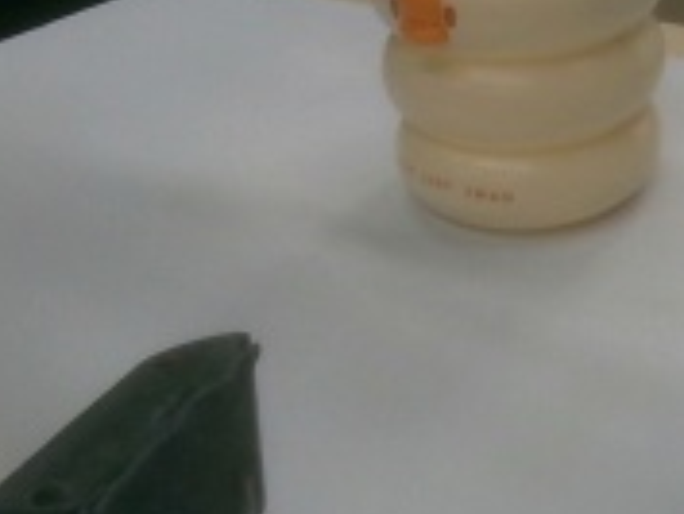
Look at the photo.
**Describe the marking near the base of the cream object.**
A line of small, blurry reddish lettering

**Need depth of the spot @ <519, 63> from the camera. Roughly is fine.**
about 27 cm

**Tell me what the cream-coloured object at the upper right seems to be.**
It seems to be a container such as a bottle or cup, though its top is out of view.

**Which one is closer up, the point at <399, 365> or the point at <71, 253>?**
the point at <399, 365>

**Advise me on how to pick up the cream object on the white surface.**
Close the gripper gently around its sides at one of the narrower grooves and lift it straight up, keeping it upright.

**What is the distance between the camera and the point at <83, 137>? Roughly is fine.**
about 44 cm

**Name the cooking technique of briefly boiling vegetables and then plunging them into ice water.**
Blanching

